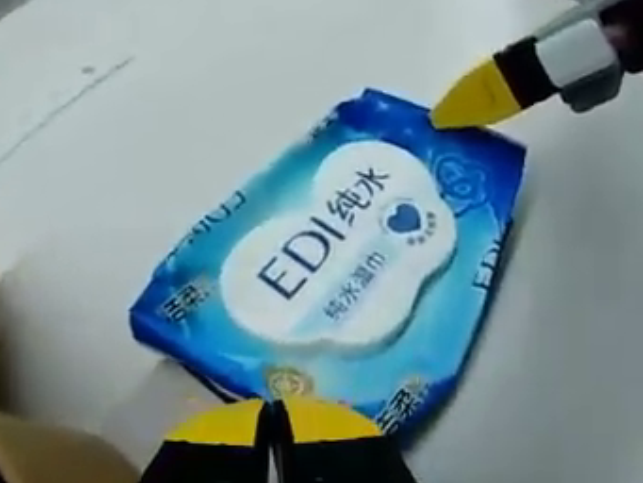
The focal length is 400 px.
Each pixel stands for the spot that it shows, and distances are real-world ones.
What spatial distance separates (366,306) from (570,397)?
111 mm

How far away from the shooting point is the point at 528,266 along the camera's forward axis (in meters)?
0.19

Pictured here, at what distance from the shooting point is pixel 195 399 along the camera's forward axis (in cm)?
15.7

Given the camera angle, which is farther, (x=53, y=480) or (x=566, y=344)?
(x=566, y=344)

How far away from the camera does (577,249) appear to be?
7.47 inches

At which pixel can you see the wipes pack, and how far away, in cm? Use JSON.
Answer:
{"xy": [334, 268], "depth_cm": 15.3}

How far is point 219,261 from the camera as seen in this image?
0.16 meters

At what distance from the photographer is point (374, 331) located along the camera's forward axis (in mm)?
139

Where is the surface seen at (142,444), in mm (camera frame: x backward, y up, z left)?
(-145, -90, 75)

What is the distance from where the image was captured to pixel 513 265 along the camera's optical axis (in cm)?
18.7

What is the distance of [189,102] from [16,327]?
0.20 metres

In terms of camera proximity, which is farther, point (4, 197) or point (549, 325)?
point (4, 197)

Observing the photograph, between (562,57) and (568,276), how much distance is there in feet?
0.37

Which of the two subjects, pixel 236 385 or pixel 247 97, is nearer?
pixel 236 385

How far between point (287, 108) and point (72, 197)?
0.522 feet

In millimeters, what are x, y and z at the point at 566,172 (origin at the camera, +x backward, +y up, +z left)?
(-220, 42, -160)

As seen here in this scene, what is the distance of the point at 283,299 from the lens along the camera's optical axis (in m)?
0.15

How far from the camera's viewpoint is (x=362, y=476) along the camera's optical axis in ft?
0.22
